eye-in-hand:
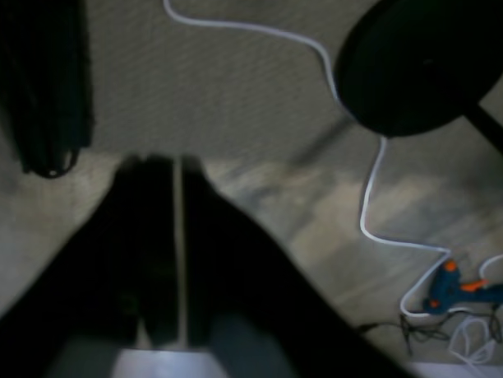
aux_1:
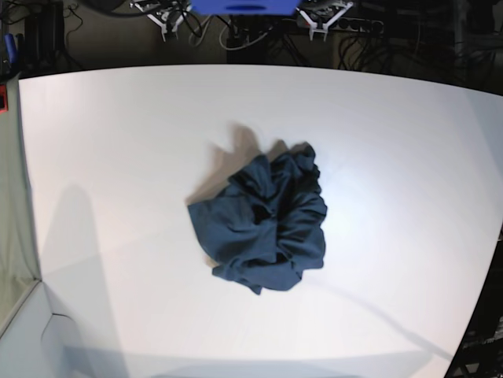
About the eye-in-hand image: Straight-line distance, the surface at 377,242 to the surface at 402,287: 141 mm.
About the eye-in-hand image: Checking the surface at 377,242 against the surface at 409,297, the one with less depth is the surface at 377,242.
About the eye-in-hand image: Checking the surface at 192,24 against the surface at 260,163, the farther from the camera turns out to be the surface at 260,163.
